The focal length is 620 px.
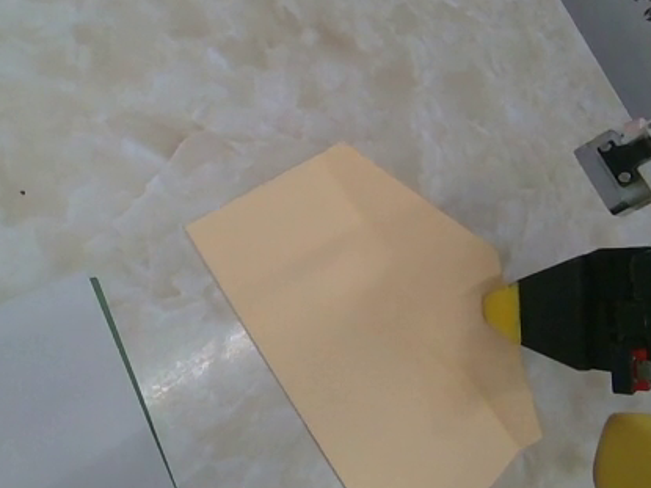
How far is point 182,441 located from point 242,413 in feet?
0.110

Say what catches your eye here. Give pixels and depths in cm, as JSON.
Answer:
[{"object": "envelope", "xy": [358, 322], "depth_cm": 36.5}, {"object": "letter", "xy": [30, 437], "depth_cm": 25.1}]

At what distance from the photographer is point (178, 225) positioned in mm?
319

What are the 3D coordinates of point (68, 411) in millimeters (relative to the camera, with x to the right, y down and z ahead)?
(-111, 73, 262)

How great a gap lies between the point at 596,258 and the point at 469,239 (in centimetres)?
12.1

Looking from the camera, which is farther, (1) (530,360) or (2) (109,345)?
(1) (530,360)

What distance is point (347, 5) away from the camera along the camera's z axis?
0.450 m

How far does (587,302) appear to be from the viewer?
332mm

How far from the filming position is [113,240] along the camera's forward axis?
0.973ft

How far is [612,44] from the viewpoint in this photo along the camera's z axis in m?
0.684

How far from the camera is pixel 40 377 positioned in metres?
0.260

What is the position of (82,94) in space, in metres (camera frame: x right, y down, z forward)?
(-0.126, -0.077, 0.310)

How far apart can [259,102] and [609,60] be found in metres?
0.490

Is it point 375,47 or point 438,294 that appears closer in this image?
point 438,294

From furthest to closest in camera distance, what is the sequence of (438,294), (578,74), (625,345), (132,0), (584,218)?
(578,74)
(584,218)
(438,294)
(132,0)
(625,345)

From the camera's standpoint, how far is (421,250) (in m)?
0.413

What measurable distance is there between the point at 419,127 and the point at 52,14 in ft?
0.845

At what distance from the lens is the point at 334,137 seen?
1.318 feet
